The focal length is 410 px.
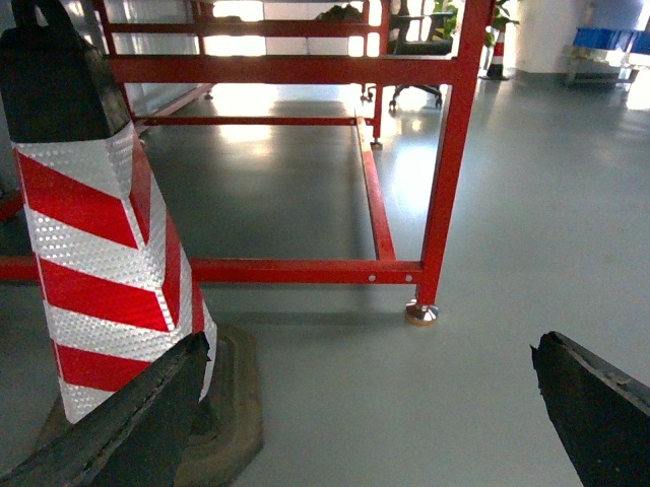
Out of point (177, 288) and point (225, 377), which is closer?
point (177, 288)

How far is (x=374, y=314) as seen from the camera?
3.197 feet

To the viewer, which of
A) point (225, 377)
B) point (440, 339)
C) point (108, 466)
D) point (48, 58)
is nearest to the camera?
point (108, 466)

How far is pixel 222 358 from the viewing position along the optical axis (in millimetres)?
795

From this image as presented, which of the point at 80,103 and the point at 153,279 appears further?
the point at 153,279

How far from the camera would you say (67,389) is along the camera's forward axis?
0.577m

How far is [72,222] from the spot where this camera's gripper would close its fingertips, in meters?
0.501

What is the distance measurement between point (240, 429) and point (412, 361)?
367mm

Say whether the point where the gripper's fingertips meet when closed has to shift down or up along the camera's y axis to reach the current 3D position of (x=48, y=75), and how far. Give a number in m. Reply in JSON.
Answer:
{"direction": "up", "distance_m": 0.209}

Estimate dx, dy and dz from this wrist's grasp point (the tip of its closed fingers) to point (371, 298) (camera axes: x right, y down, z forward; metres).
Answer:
(0.090, 0.093, 0.924)

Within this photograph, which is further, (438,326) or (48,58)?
(438,326)

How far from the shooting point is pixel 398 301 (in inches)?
39.86

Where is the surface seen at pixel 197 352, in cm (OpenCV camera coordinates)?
(-3.0, 2.2, 9.1)

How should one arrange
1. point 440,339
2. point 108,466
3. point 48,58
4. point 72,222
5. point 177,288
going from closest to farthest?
1. point 108,466
2. point 48,58
3. point 72,222
4. point 177,288
5. point 440,339

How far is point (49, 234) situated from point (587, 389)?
56.3 centimetres

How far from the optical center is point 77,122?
0.446 meters

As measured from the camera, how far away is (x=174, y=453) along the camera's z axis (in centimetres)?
8.4

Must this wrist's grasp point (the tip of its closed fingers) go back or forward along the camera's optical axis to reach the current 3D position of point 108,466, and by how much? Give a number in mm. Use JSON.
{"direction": "back", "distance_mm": 39}

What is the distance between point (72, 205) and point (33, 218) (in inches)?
1.98

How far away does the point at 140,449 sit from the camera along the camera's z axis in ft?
0.232

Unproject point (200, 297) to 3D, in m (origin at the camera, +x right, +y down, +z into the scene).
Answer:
(-0.239, 0.082, 0.743)

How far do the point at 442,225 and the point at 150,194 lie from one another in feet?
1.764

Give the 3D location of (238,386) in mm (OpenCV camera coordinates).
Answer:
(-174, 249, 758)

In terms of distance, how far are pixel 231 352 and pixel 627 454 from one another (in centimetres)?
81.0

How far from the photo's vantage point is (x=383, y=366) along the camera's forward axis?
0.834 m

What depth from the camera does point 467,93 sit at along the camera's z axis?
2.214 feet

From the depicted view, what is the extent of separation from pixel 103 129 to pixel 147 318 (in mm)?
248
